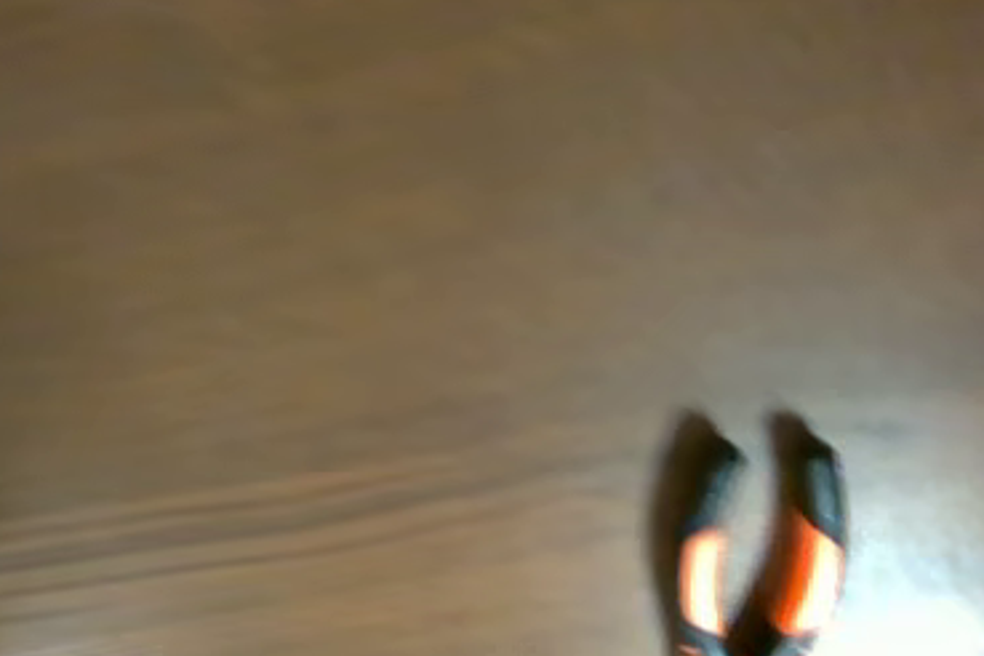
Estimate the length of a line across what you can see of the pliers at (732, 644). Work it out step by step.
True span ≈ 4.4 cm
Opposite edges: (678, 644), (812, 644)
Apparent span = 812 - 678 = 134 px
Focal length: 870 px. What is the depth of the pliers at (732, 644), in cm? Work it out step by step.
Depth = focal length × true span / apparent span = 870 × 4.4 / 134 = 28.6 cm
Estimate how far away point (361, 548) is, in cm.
29.0
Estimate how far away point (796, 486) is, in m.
0.282
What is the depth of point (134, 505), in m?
0.286
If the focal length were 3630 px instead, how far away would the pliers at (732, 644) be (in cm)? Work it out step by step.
Depth = focal length × true span / apparent span = 3630 × 4.4 / 134 = 119.2 cm
